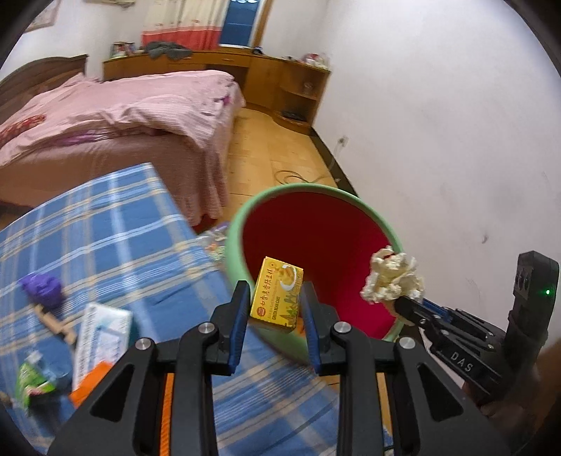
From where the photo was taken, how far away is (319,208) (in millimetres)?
327

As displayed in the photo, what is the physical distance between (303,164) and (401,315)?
65.78 inches

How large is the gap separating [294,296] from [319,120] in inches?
89.01

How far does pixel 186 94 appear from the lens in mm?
798

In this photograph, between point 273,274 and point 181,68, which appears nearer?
point 273,274

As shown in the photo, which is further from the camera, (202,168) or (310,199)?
(202,168)

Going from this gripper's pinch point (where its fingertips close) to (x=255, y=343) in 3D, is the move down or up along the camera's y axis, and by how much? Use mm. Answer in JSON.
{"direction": "down", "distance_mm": 62}

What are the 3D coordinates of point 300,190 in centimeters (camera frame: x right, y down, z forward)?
(3.2, -5.9, 30.3)

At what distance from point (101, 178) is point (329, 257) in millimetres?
435

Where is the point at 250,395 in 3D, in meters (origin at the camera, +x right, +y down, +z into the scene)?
(-0.022, 0.131, 0.135)

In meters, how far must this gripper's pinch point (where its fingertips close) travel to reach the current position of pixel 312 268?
0.291

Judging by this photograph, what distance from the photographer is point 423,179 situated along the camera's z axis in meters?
0.773

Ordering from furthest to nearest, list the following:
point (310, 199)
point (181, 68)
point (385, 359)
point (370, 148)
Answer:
point (181, 68) → point (370, 148) → point (310, 199) → point (385, 359)

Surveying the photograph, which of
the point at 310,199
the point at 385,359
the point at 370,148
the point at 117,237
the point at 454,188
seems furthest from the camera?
the point at 370,148

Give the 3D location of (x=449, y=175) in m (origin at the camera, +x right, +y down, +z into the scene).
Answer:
(0.675, -0.221, 0.630)

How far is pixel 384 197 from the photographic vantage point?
1.044m

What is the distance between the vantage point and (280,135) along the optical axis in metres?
2.093

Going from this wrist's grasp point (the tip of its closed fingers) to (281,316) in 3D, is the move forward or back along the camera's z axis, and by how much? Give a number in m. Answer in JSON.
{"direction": "back", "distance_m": 0.018}

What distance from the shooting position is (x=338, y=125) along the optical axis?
1.593 meters

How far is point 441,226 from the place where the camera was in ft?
2.199

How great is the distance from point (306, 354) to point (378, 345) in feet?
0.333

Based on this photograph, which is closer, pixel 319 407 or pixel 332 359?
pixel 332 359

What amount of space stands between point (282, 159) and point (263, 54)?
6.633ft

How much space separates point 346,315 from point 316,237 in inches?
6.06

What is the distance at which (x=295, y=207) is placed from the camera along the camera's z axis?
0.315m

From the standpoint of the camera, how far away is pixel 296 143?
2013 millimetres

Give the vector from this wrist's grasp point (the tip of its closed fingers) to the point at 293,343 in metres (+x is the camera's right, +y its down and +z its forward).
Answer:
(0.013, 0.053, 0.024)
